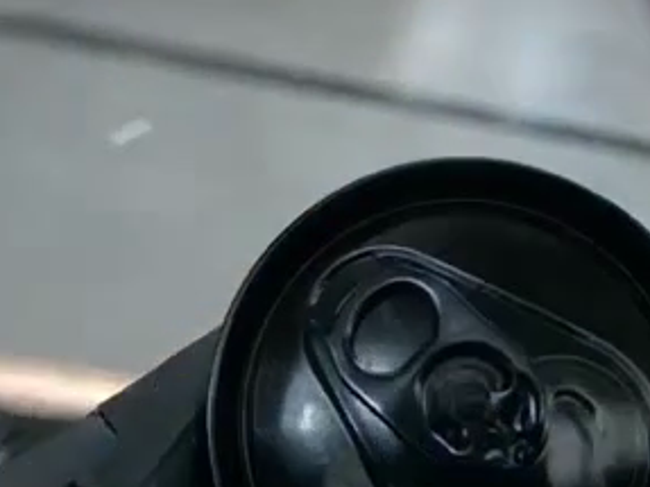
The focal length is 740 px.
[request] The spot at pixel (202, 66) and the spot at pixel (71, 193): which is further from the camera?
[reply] spot at pixel (202, 66)
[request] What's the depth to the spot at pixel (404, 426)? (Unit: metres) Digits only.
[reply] 0.08
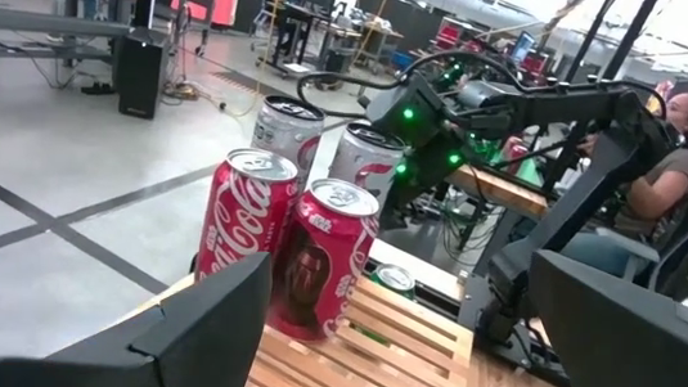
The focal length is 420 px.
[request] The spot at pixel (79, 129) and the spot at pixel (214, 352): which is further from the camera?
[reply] spot at pixel (79, 129)
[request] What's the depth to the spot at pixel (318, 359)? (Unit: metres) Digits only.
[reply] 0.33
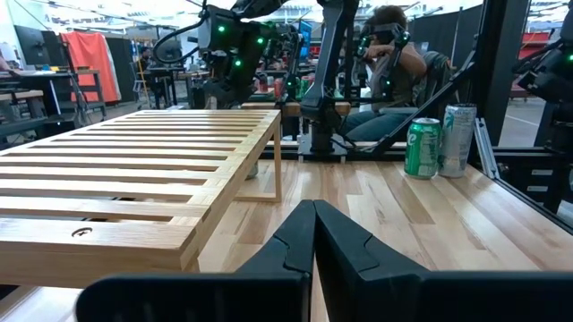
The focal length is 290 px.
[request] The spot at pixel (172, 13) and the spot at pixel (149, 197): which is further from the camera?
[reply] spot at pixel (172, 13)
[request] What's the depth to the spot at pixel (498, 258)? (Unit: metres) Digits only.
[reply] 0.37
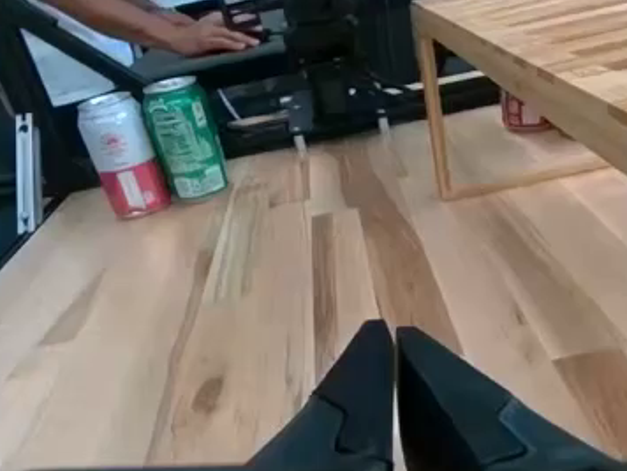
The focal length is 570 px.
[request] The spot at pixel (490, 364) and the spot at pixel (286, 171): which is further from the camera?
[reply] spot at pixel (286, 171)
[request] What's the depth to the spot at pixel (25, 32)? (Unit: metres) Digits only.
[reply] 0.68
